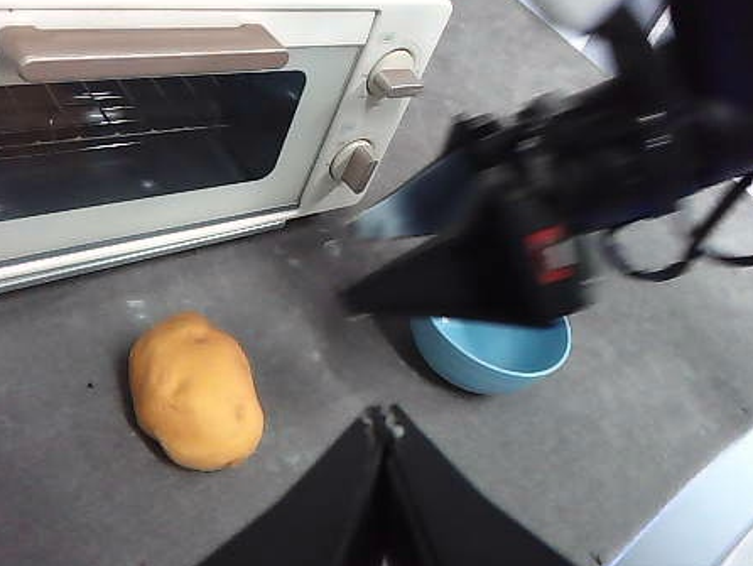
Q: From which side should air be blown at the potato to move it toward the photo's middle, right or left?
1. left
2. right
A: 1.
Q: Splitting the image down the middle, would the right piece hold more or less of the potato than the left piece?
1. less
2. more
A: 1.
